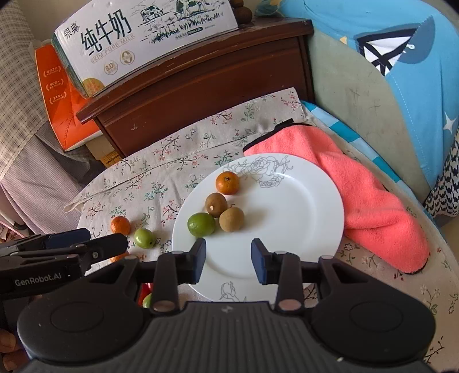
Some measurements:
Question: Left or right: which way does the white plate at (290,203) travel to reach the pink towel at (378,223) in this shot?
Answer: right

Question: Is the small orange at (227,183) too wide for the fingers, given they open to 17 mm? Yes or no?
Answer: Yes.

Question: Determine if the green fruit at (201,223) sits right or left of the white plate at (290,203) in the picture.
Answer: left

Question: Which way along the image's horizontal axis does the pink towel at (378,223) need to go to meet the small orange at (227,183)? Reply with left or right.
Answer: left

